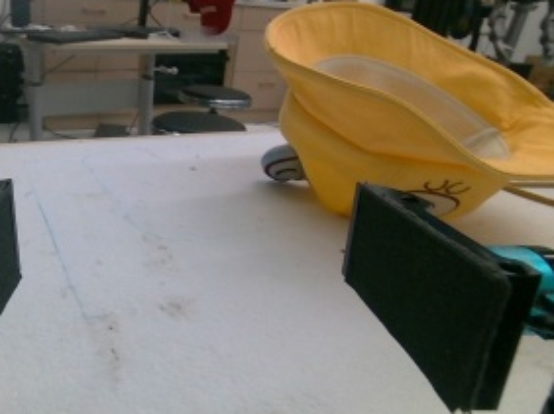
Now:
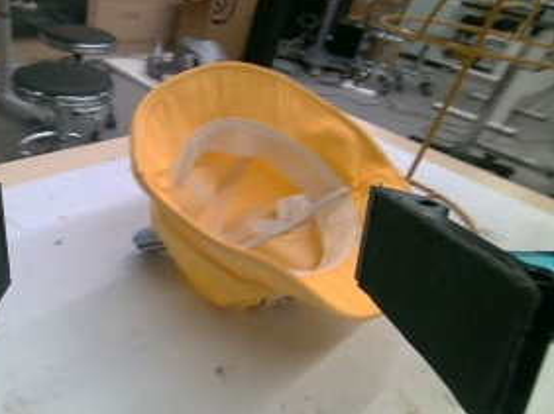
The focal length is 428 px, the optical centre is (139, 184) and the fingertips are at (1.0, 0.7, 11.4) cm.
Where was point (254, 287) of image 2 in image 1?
[382, 160]
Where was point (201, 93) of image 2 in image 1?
[331, 26]
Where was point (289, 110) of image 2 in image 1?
[424, 56]
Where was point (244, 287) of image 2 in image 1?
[370, 164]
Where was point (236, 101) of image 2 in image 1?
[366, 40]
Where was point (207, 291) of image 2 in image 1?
[330, 199]
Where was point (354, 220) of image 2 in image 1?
[506, 153]
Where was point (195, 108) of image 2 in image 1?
[325, 38]
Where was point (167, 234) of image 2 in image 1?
[295, 124]
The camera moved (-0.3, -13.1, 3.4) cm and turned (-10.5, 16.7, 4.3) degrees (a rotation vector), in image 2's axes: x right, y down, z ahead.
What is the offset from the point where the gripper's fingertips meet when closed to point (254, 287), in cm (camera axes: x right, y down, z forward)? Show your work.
Match in image 1: (382, 160)
Lens distortion: small
Corrected for the turn = (382, 160) rotated by (10.5, -16.7, -4.3) degrees = (236, 74)
Disparity in y = 74 - 287 = -213 px
Pixels from centre = 74 - 184 = -110 px
Depth = (focal length * move down - pixels from centre * move ahead) / disparity = (428 * (-13.1) - (-110) * 3.4) / (-213) = (-5606.8 - (-374)) / (-213) = -5232.8 / (-213) = 24.6 cm
Right of the camera = (x - centre x) * depth / focal length = (254 - 139) * 24.6 / 428 = 6.6 cm
Down from the camera = (y - centre y) * depth / focal length = (287 - 184) * 24.6 / 428 = 5.9 cm
Offset = (right, down, depth) - fingertips = (6.6, 5.9, 24.6) - (1.0, 0.7, 11.4) = (5.6, 5.2, 13.2) cm
Between the fingers? no
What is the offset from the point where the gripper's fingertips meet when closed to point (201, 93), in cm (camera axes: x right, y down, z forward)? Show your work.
Match in image 1: (331, 26)
Lens distortion: small
Corrected for the turn = (331, 26) rotated by (10.5, -16.7, -4.3) degrees = (190, -63)
Disparity in y = -63 - 93 = -156 px
Pixels from centre = -63 - 184 = -247 px
Depth = (focal length * move down - pixels from centre * move ahead) / disparity = (428 * (-13.1) - (-247) * 3.4) / (-156) = (-5606.8 - (-839.8)) / (-156) = -4767 / (-156) = 30.6 cm
Right of the camera = (x - centre x) * depth / focal length = (201 - 139) * 30.6 / 428 = 4.4 cm
Down from the camera = (y - centre y) * depth / focal length = (93 - 184) * 30.6 / 428 = -6.5 cm
Offset = (right, down, depth) - fingertips = (4.4, -6.5, 30.6) - (1.0, 0.7, 11.4) = (3.4, -7.2, 19.2) cm
Between the fingers? no
